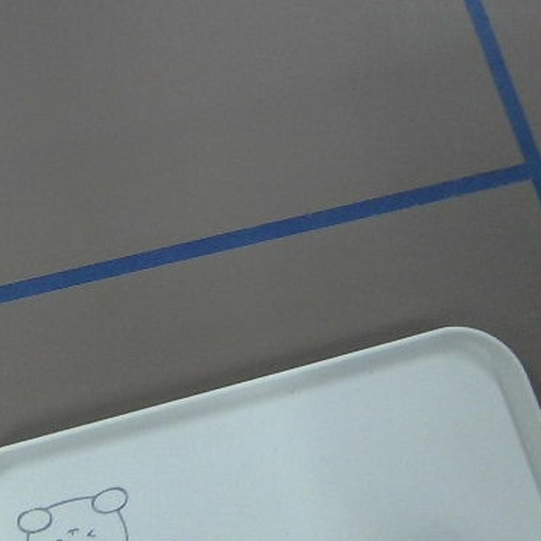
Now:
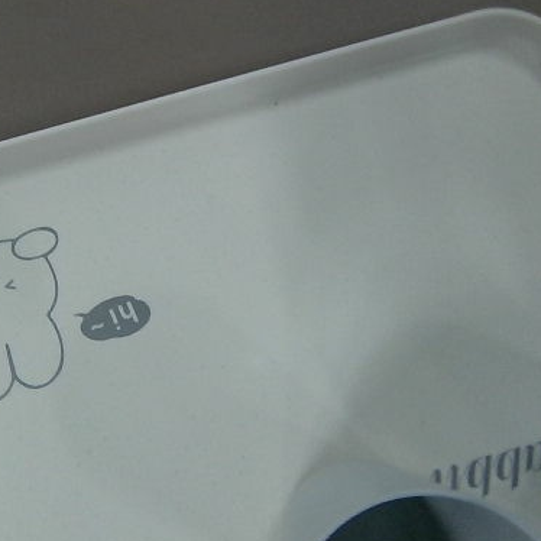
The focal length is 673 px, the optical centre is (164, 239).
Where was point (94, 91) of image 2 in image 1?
[154, 378]
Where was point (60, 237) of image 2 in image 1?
[129, 496]
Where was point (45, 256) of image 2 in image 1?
[118, 511]
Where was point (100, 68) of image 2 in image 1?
[159, 359]
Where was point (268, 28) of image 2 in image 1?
[286, 330]
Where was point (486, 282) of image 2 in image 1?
[456, 537]
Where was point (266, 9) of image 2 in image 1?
[284, 315]
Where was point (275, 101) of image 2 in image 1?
[292, 389]
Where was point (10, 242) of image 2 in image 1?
[91, 499]
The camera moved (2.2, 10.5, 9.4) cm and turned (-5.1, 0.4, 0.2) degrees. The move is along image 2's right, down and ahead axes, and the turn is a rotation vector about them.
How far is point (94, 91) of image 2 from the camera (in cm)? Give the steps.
Match in image 1: (154, 378)
Lens distortion: small
Corrected for the turn = (154, 378) rotated by (5.1, -0.4, -0.2) degrees = (150, 317)
Disparity in y = 317 - 91 = 226 px
Pixels from centre = 317 - 239 = 78 px
Depth = (focal length * move down - pixels from centre * move ahead) / disparity = (673 * 10.5 - 78 * 9.4) / 226 = (7066.5 - 733.2) / 226 = 6333.3 / 226 = 28.0 cm
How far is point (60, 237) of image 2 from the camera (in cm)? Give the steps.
Match in image 1: (129, 496)
Lens distortion: small
Corrected for the turn = (129, 496) rotated by (5.1, -0.4, -0.2) degrees = (126, 430)
Disparity in y = 430 - 237 = 193 px
Pixels from centre = 430 - 239 = 191 px
Depth = (focal length * move down - pixels from centre * move ahead) / disparity = (673 * 10.5 - 191 * 9.4) / 193 = (7066.5 - 1795.4) / 193 = 5271.1 / 193 = 27.3 cm
